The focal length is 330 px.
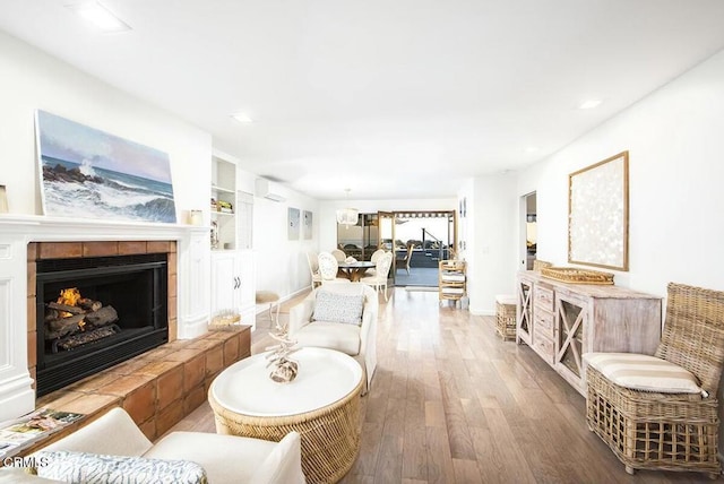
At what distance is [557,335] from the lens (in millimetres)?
2986

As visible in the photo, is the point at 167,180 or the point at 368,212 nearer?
the point at 167,180

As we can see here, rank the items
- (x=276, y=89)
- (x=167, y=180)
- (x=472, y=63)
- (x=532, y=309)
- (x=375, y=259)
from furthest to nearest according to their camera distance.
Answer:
1. (x=375, y=259)
2. (x=532, y=309)
3. (x=167, y=180)
4. (x=276, y=89)
5. (x=472, y=63)

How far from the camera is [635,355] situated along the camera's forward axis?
2.18 meters

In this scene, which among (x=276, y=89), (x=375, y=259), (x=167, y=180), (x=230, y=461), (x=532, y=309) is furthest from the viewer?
(x=375, y=259)

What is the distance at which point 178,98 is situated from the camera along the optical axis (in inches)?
104

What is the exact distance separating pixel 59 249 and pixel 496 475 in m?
2.91

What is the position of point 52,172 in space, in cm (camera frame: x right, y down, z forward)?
(-192, -43, 206)

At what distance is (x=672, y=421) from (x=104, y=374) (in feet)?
11.4

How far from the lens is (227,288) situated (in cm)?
396

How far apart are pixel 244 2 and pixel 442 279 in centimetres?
551

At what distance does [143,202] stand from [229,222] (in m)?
1.75

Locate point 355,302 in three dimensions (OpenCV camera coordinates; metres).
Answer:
(-0.06, 0.59, 3.22)

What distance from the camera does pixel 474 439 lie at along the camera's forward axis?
2.15 meters

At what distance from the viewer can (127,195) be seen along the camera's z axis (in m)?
2.56

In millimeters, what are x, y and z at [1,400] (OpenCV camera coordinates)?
(-1848, 815, 1706)

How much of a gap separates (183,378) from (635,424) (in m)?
2.88

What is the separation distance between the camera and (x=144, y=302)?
2.89 meters

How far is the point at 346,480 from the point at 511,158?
13.6 ft

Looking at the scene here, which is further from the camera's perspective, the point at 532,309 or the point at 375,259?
the point at 375,259

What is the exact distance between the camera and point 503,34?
5.88 ft

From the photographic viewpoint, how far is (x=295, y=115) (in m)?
2.97

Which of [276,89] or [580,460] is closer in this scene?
[580,460]
